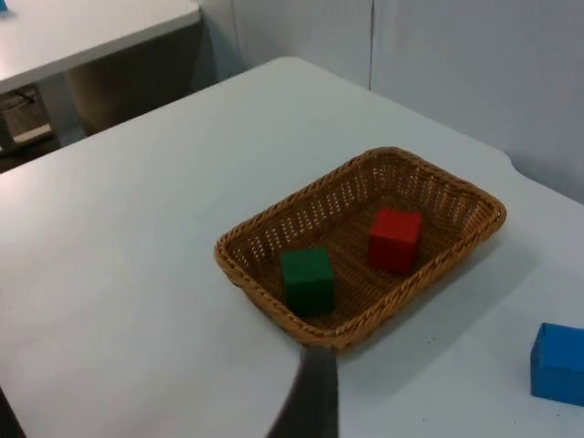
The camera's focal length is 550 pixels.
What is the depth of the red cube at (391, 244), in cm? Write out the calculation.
Real size ≈ 6.6 cm
Endpoints: (387, 270), (398, 211)
Size in the image = √((398 - 387)² + (270 - 211)²) = 60 px
Depth = focal length · real size / size in the image = 550 · 6.6 / 60 = 60.5 cm
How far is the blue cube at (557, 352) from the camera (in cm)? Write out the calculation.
Real size ≈ 6.9 cm
Endpoints: (557, 325), (557, 401)
Size in the image = 401 - 325 = 76 px
Depth = focal length · real size / size in the image = 550 · 6.9 / 76 = 49.9 cm
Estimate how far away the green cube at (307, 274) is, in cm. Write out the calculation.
Real size ≈ 6.9 cm
Endpoints: (304, 249), (313, 315)
Size in the image = √((313 - 304)² + (315 - 249)²) = 67 px
Depth = focal length · real size / size in the image = 550 · 6.9 / 67 = 56.6 cm
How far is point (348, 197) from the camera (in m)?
0.697
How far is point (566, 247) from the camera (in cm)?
65.7
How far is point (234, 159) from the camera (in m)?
0.827
